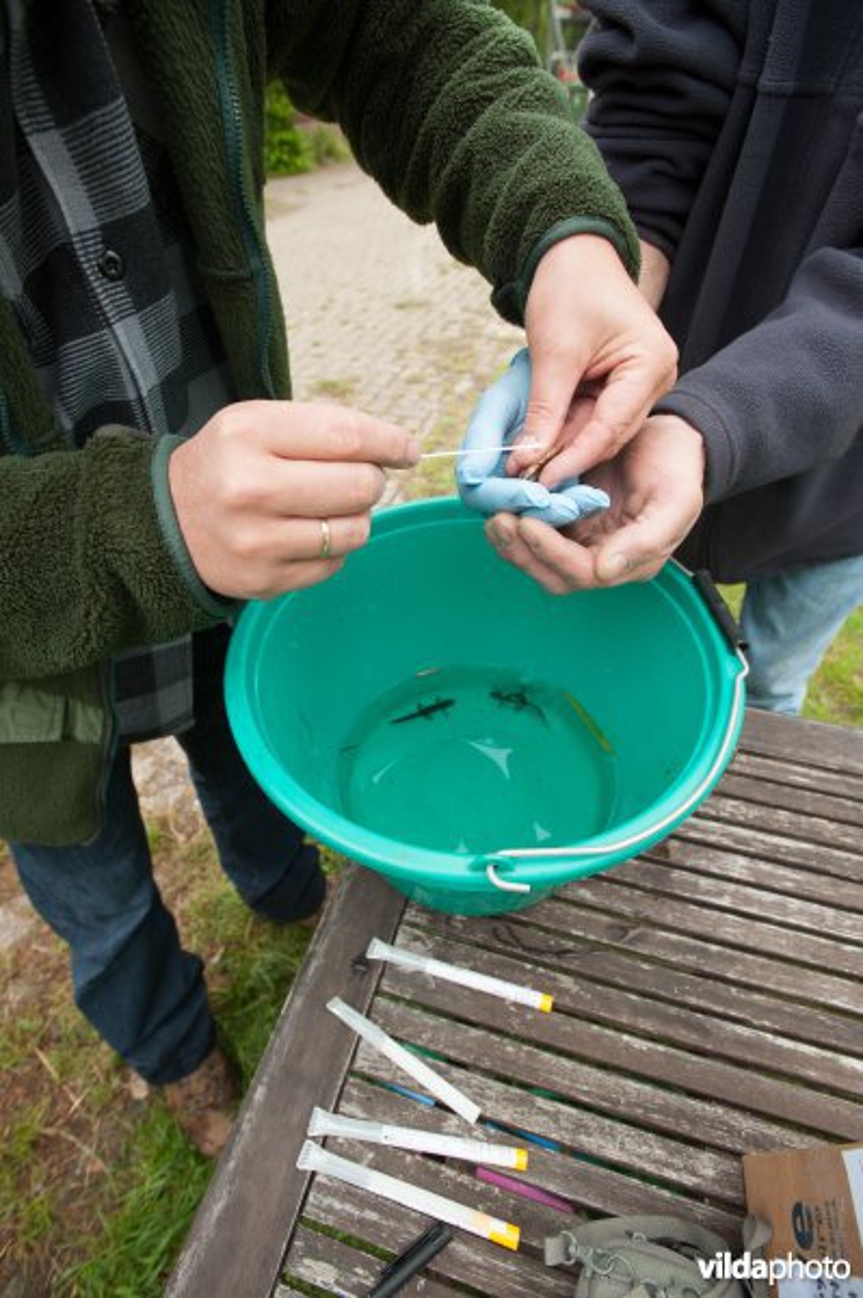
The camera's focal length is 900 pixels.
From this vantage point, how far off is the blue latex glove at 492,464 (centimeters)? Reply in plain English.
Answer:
Measured from the camera, the blue latex glove at 492,464 is 61.1 centimeters away.
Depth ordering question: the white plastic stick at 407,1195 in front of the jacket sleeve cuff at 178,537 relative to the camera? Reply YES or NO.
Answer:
NO
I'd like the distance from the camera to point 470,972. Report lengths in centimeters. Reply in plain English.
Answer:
The distance from the camera to point 470,972 is 62.9 centimeters.
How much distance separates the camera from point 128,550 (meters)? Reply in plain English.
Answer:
Measured from the camera, point 128,550 is 0.423 meters away.
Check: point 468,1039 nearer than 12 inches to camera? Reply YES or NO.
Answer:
NO
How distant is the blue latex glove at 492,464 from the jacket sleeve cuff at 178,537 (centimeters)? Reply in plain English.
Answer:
The real-world distance between the jacket sleeve cuff at 178,537 and the blue latex glove at 492,464 is approximately 25.7 centimeters.
